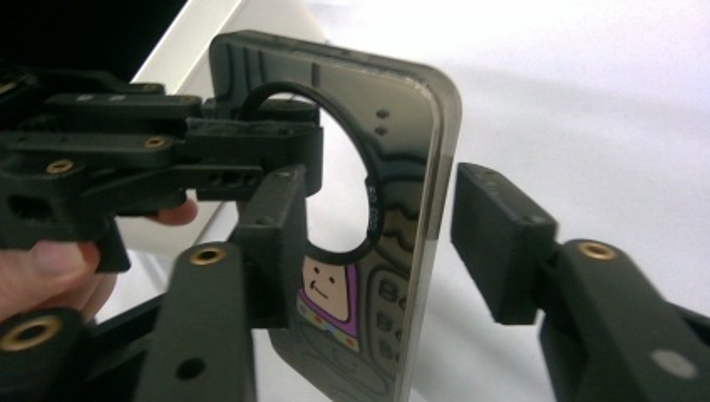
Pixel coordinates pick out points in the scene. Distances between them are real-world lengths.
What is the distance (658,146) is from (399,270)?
160mm

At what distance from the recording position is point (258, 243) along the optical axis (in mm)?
72

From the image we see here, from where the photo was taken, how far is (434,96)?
0.084 metres

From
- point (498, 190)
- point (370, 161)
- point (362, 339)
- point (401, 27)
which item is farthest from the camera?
point (401, 27)

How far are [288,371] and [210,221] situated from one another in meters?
0.167

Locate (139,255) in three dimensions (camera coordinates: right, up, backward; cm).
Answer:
(-22.7, -5.8, -38.3)

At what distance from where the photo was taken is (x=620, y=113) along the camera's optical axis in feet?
0.645

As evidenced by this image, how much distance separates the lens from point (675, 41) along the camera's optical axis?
0.197 metres

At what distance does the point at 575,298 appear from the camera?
6.3 cm

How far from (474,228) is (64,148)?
110 millimetres

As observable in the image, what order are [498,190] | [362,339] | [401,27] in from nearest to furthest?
[498,190]
[362,339]
[401,27]

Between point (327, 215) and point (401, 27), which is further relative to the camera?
point (401, 27)

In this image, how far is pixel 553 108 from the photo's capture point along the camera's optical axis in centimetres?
21.8

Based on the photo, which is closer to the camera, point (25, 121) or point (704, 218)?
point (25, 121)

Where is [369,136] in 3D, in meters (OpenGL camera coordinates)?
(0.004, 0.019, -0.106)

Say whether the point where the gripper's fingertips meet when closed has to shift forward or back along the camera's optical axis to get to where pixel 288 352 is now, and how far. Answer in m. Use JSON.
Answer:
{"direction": "forward", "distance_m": 0.062}

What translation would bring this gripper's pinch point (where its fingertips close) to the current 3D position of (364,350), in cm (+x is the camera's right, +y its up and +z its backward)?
(-0.5, -5.2, -2.9)

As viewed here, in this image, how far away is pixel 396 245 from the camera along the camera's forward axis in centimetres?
11.4

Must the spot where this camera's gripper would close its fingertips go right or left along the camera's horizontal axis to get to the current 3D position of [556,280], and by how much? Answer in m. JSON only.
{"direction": "right", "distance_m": 0.030}

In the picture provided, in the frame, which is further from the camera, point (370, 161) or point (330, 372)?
point (330, 372)

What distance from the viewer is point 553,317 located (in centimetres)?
7.1

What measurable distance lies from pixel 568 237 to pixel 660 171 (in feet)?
0.171

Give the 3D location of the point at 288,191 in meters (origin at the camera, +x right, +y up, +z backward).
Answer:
(-0.015, 0.002, -0.085)

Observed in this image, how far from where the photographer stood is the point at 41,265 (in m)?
0.112

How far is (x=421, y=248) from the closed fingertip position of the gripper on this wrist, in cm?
1.4

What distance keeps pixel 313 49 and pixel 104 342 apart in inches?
3.55

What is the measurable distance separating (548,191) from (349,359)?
0.139 metres
